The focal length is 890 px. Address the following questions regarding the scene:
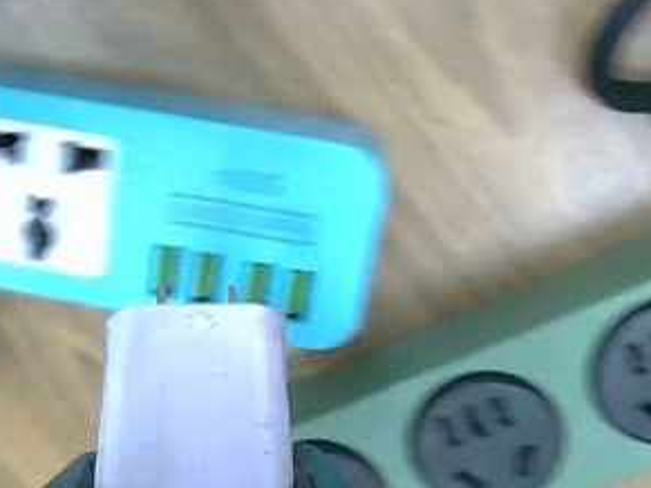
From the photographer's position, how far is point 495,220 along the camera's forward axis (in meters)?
0.227

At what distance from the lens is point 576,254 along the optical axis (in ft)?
0.747

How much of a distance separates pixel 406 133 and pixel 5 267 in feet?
0.336

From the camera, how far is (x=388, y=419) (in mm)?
212

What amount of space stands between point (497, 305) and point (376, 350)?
0.109 feet

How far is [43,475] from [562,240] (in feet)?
0.534

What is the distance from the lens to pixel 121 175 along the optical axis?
200 mm

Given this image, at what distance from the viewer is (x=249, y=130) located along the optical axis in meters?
0.195

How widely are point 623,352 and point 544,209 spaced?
0.042 meters

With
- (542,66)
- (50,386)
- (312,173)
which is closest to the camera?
(312,173)

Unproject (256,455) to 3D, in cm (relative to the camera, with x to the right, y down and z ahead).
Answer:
(-1.0, 3.0, 12.1)

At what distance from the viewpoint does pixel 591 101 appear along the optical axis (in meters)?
0.218

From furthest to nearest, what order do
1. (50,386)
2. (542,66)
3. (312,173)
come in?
(50,386) → (542,66) → (312,173)

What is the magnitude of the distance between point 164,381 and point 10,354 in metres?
0.136

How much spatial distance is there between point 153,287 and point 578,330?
9.7 cm

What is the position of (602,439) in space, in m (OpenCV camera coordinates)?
(0.064, 0.046, 0.209)

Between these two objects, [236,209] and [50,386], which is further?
[50,386]

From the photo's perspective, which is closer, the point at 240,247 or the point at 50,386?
the point at 240,247

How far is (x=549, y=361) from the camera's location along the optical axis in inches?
8.11

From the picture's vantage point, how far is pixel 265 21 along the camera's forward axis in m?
0.219

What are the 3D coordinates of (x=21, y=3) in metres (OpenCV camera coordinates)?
(-0.076, -0.060, 0.222)

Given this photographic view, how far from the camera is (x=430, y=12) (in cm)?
21.6

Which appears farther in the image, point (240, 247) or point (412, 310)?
point (412, 310)
